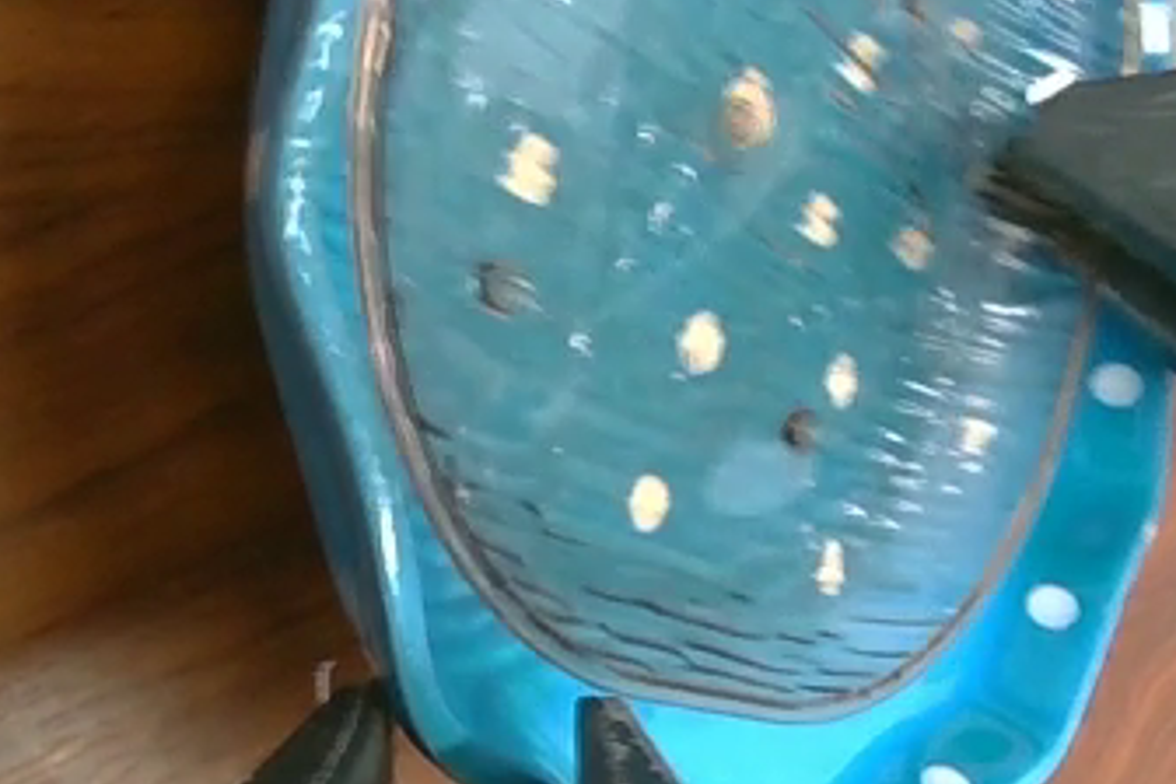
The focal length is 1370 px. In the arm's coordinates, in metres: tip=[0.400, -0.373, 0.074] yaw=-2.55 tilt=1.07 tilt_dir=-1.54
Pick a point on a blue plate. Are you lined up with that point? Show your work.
Blue plate: pixel (880, 778)
Where the gripper would land, going straight down: (482, 719)
Offset right in the picture ~ 0.085 m
Offset up in the picture ~ -0.019 m
Picture right, in the arm's axes = (cos(yaw), sin(yaw)) = (cos(-2.55), sin(-2.55)) = (-0.830, -0.558)
Picture up, in the arm's axes = (-sin(yaw), cos(yaw)) = (0.558, -0.830)
Move = offset right * picture right + offset up * picture up = 0.085 * (-0.830, -0.558) + (-0.019) * (0.558, -0.830) = (-0.081, -0.032) m
Goal = tip + move = (0.400, -0.373) + (-0.081, -0.032) = (0.319, -0.405) m
Distance to move = sqrt((-0.081)**2 + (-0.032)**2) = 0.087 m
Lined up (within 0.02 m)? 0.087 >= 0.02, so no
